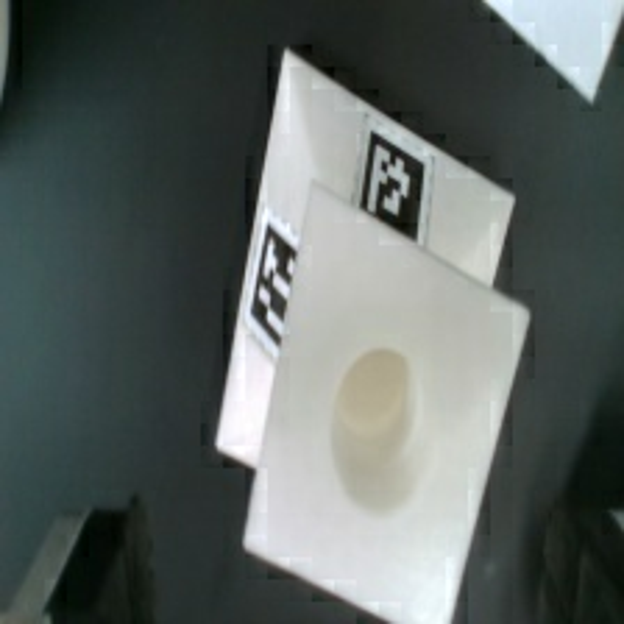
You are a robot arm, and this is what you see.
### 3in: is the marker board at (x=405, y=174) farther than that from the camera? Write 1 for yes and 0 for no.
1

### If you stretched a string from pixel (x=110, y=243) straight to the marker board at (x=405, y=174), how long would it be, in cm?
11.1cm

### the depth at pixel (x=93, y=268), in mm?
169mm

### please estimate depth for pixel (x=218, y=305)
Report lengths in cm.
17.2cm

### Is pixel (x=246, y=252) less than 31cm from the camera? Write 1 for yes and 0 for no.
1

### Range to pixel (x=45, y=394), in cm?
17.6cm

